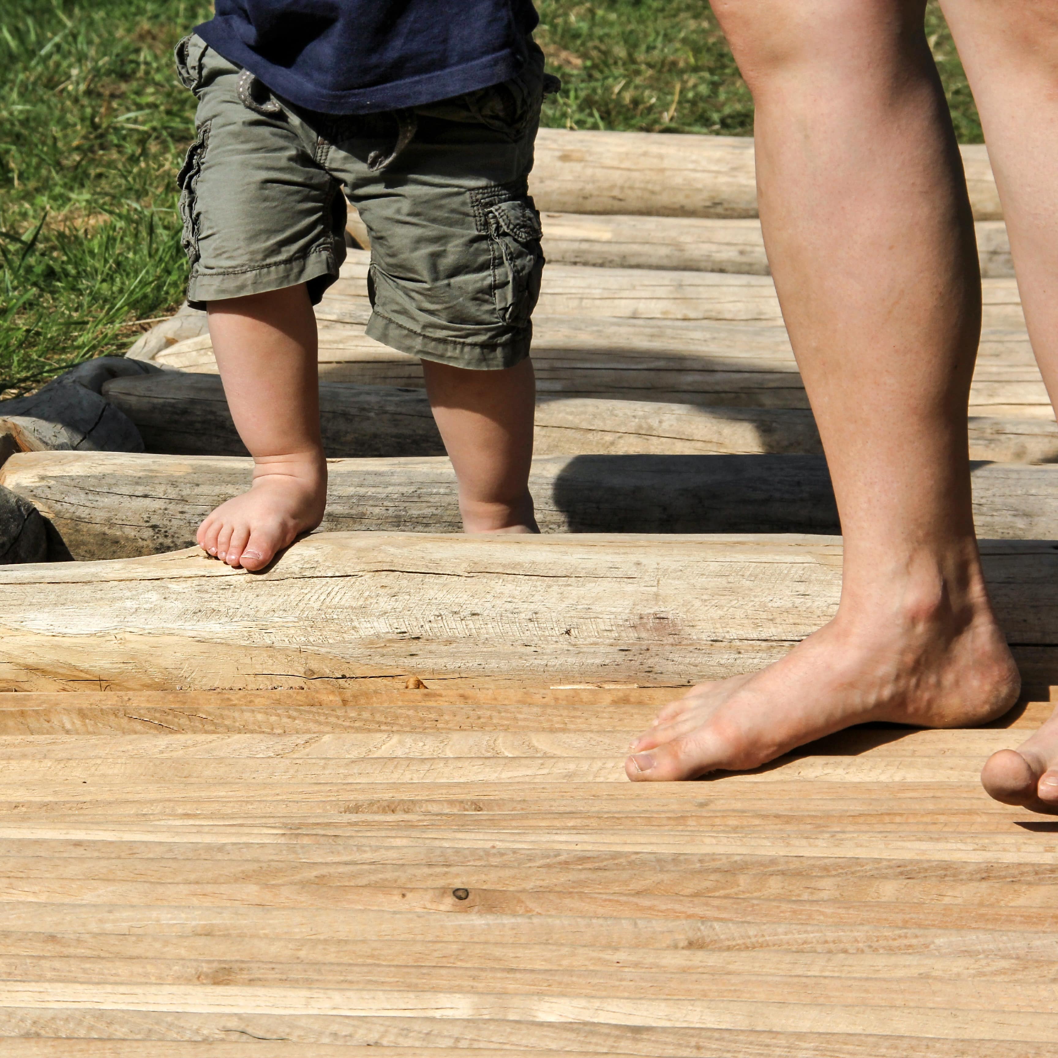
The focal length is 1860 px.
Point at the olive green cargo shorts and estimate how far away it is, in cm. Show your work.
Position in the image: (396, 194)
Opposite edges: (189, 155), (542, 257)
Size in the image = sqrt((542 - 189)^2 + (257 - 155)^2) = 367 px
True size: about 25.0 cm
Distance = focal length * true size / size in the image = 1860 * 25.0 / 367 = 126.7 cm
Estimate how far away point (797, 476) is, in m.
1.403
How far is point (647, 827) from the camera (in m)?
1.003
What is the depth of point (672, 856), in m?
0.966
